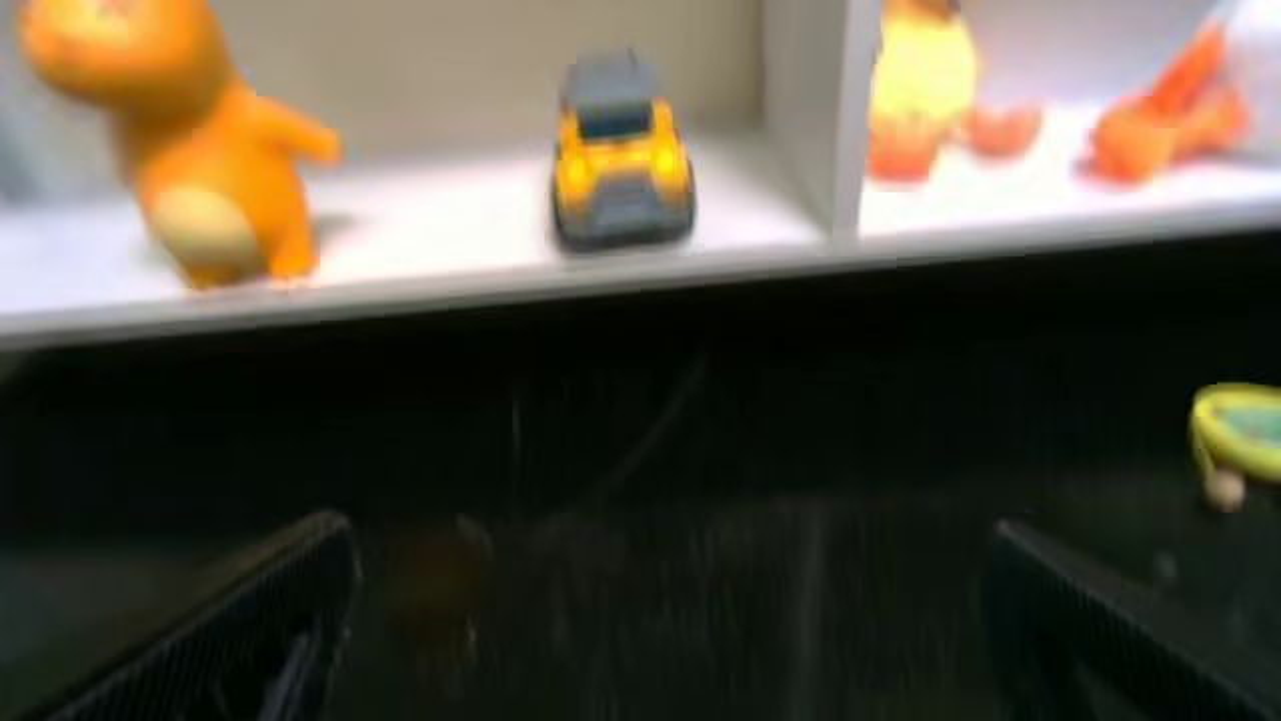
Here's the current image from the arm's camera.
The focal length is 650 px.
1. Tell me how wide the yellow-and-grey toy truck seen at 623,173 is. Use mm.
about 55 mm
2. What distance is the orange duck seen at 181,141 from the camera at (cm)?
about 26.7 cm
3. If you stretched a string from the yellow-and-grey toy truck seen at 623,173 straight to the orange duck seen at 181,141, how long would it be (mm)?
about 184 mm
